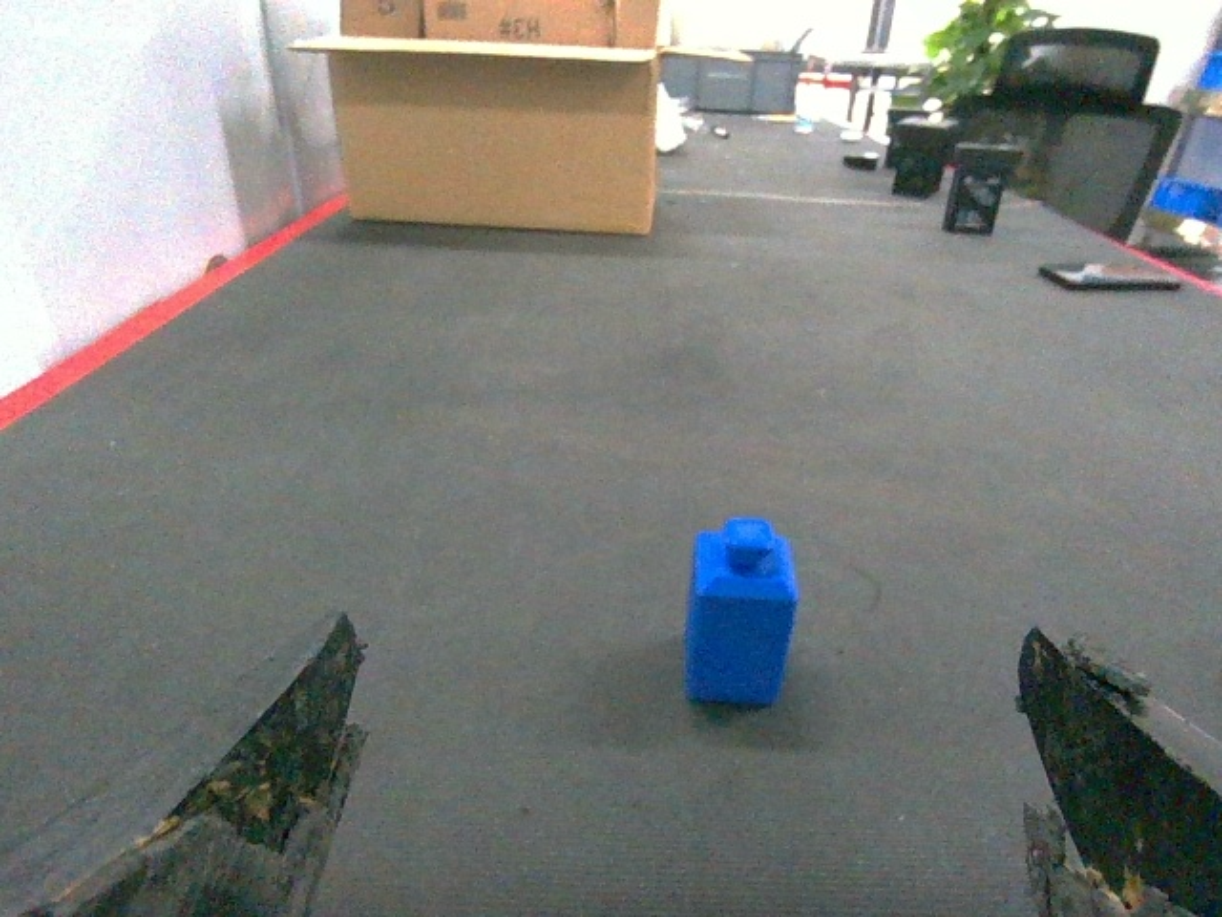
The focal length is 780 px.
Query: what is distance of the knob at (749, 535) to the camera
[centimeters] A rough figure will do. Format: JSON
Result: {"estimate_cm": 34}
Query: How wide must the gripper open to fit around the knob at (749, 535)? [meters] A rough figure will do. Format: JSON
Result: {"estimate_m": 0.02}
